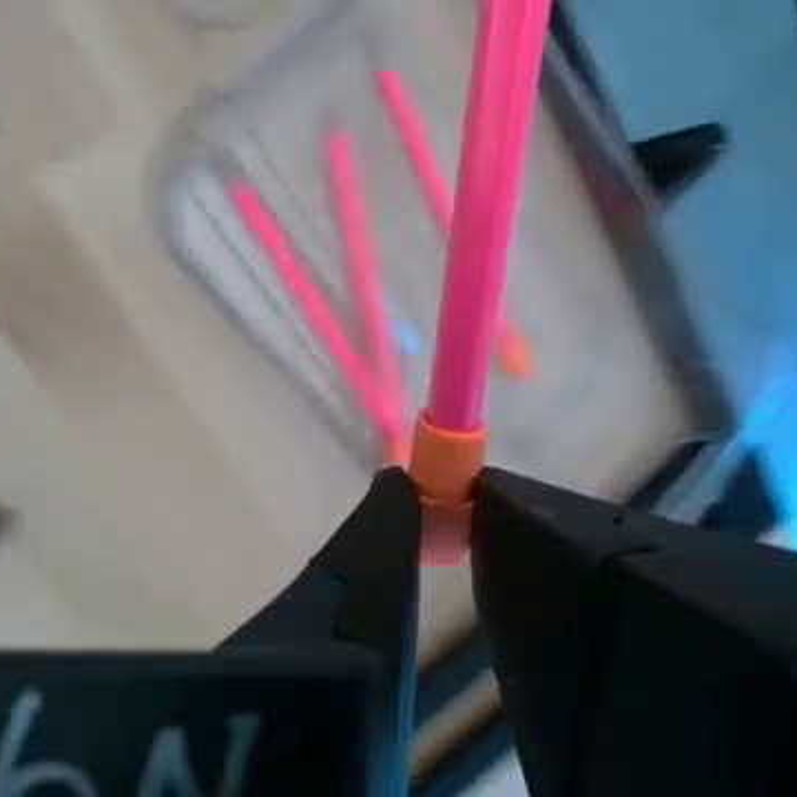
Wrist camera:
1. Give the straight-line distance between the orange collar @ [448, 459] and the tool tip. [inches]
~0.5 inches.
